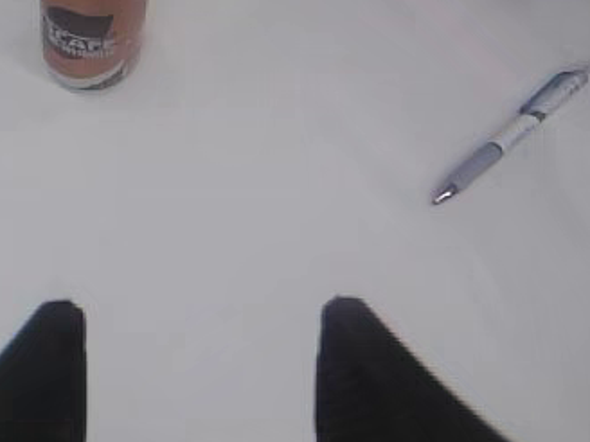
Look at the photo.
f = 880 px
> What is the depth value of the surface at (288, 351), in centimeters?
49.2 cm
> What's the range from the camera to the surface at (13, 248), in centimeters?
47.1 cm
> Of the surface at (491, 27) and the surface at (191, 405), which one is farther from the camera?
the surface at (491, 27)
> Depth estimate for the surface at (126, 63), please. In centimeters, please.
49.3 cm
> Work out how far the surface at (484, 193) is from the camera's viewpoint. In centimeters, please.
54.8 cm
